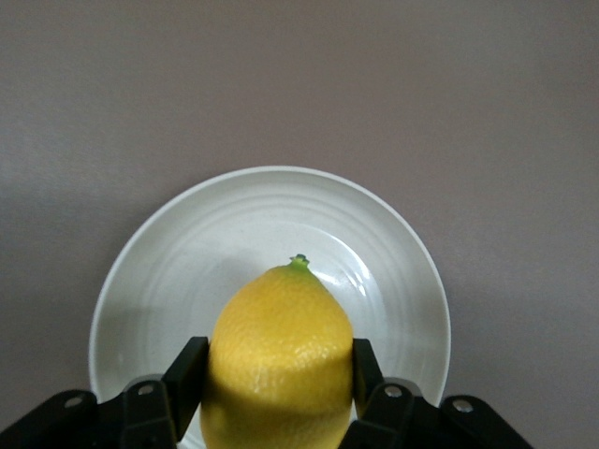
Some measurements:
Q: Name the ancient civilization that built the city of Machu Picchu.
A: Machu Picchu was built by the Inca civilization.
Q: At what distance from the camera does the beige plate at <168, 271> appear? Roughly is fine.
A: 20 cm.
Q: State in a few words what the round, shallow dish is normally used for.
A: Serving or holding food
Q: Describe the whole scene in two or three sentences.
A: A yellow lemon with a small green stem end sits between two black gripper jaws. Behind it is a round, whitish plate with faint concentric rings, resting on a plain grey-brown surface.
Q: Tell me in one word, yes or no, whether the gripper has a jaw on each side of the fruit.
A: Yes
